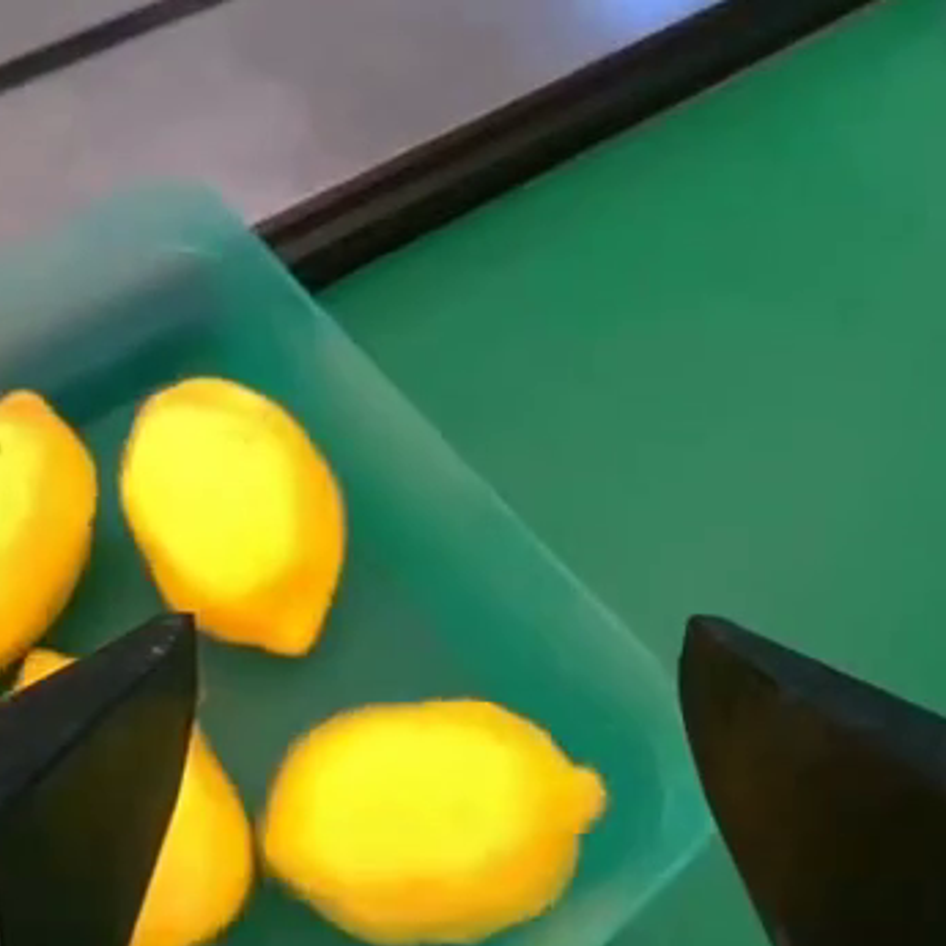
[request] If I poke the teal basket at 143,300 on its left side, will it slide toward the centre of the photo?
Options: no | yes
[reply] yes
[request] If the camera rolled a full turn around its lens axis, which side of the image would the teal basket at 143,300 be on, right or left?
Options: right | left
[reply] left
